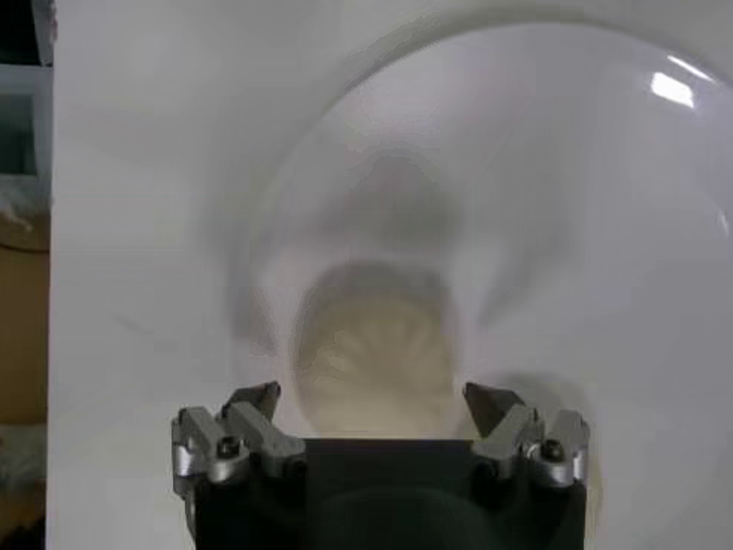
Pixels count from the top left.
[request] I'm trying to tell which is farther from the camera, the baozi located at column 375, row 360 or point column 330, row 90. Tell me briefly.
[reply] I think point column 330, row 90.
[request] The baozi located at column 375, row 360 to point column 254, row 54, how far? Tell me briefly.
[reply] Roughly 17.5 cm.
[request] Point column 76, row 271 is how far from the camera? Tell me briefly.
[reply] 26.4 cm.
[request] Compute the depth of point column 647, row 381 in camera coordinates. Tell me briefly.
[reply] It's 27.6 cm away.
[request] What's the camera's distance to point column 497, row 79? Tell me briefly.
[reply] Close to 25.2 cm.
